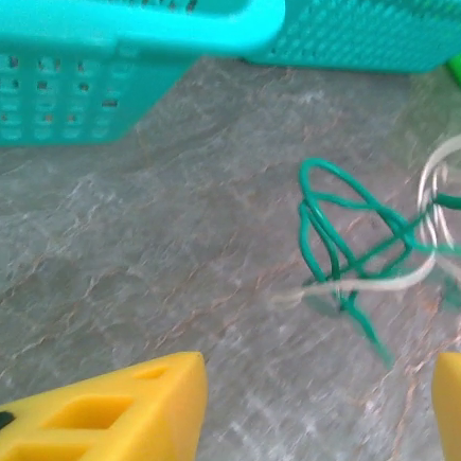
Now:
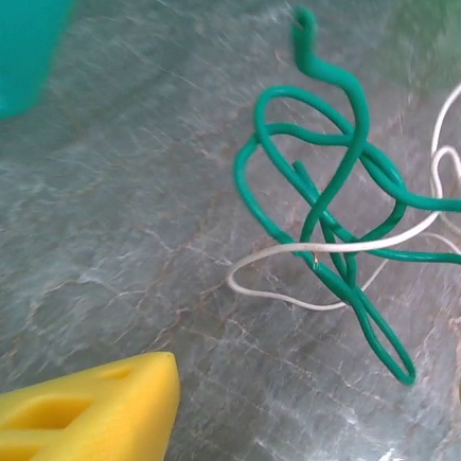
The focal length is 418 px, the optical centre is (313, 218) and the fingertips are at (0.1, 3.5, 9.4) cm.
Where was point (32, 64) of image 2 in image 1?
[136, 113]
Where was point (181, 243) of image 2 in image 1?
[206, 260]
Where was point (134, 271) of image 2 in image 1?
[167, 274]
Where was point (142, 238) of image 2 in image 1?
[178, 250]
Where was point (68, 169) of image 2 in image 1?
[134, 188]
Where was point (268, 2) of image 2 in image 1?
[306, 88]
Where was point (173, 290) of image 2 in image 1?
[193, 294]
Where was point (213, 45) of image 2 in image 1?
[257, 113]
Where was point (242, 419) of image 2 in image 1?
[225, 404]
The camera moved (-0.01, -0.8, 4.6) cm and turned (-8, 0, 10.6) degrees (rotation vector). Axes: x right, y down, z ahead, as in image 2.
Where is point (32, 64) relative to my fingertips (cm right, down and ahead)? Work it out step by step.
Same point in image 1: (136, 113)
Lens distortion: small
Corrected for the turn = (136, 113) rotated by (8, 0, -10.6) degrees = (106, 85)
Shift in x = 106 − 32 = 74 px
Pixels from centre = 106 − 313 = -207 px
Depth = (focal length × move right − pixels from centre × move ahead) / shift = (418 × (-0.01) − (-207) × 4.6) / 74 = (-4.18 − (-952.2)) / 74 = 948.02 / 74 = 12.8 cm
Right of the camera = (x − centre x) × depth / focal length = (32 − 313) × 12.8 / 418 = -8.6 cm
Down from the camera = (y − centre y) × depth / focal length = (64 − 218) × 12.8 / 418 = -4.7 cm
Offset = (right, down, depth) − fingertips = (-8.6, -4.7, 12.8) − (0.1, 3.5, 9.4) = (-8.7, -8.2, 3.4) cm
Between the fingers? no
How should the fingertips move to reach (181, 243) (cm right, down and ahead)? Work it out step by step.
Same point in image 1: (206, 260)
Lens distortion: small
Corrected for the turn = (206, 260) rotated by (8, 0, -10.6) degrees = (211, 221)
Shift in x = 211 − 181 = 30 px
Pixels from centre = 211 − 313 = -102 px
Depth = (focal length × move right − pixels from centre × move ahead) / shift = (418 × (-0.01) − (-102) × 4.6) / 30 = (-4.18 − (-469.2)) / 30 = 465.02 / 30 = 15.5 cm
Right of the camera = (x − centre x) × depth / focal length = (181 − 313) × 15.5 / 418 = -4.9 cm
Down from the camera = (y − centre y) × depth / focal length = (243 − 218) × 15.5 / 418 = 0.9 cm
Offset = (right, down, depth) − fingertips = (-4.9, 0.9, 15.5) − (0.1, 3.5, 9.4) = (-5.0, -2.6, 6.1) cm
Between the fingers? no
